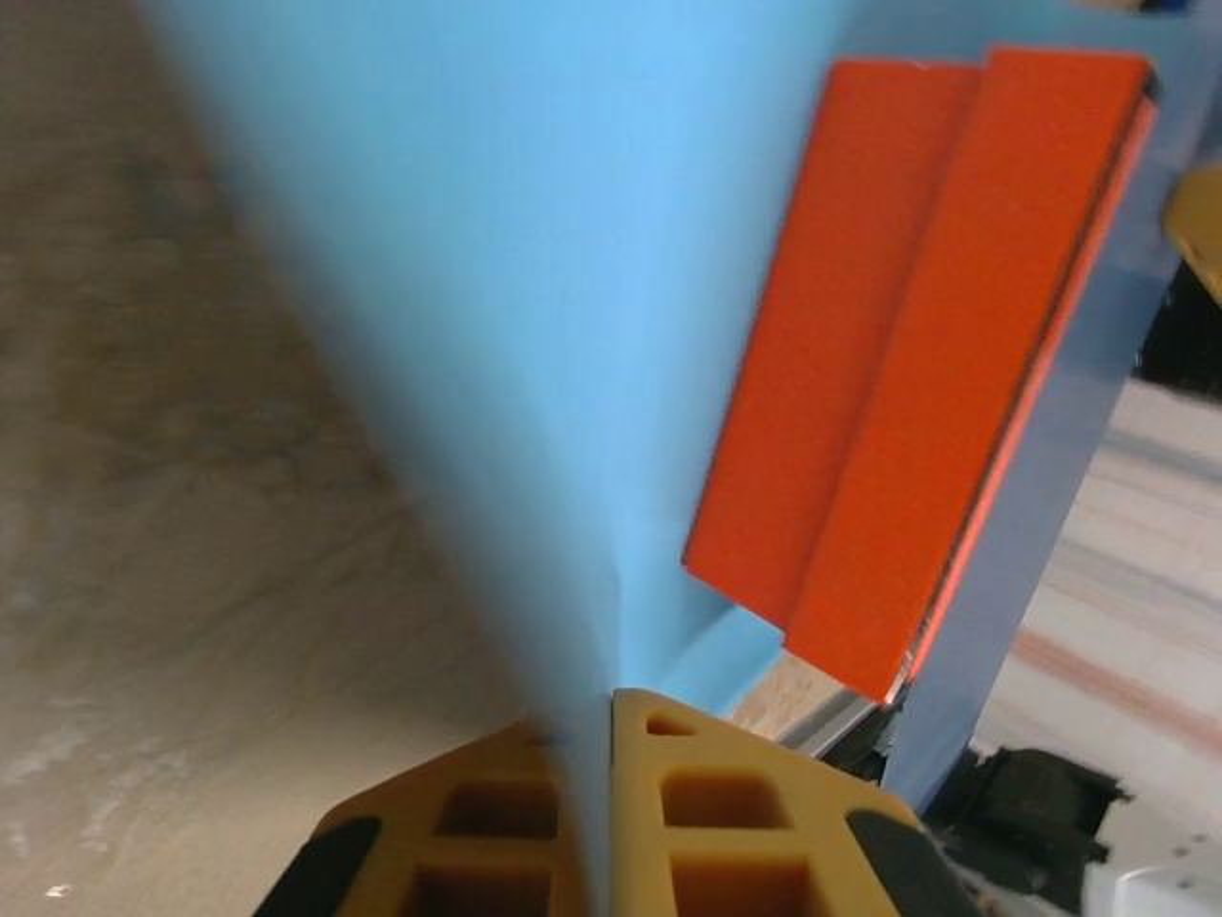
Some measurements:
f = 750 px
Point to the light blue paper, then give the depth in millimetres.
[575, 287], 150mm

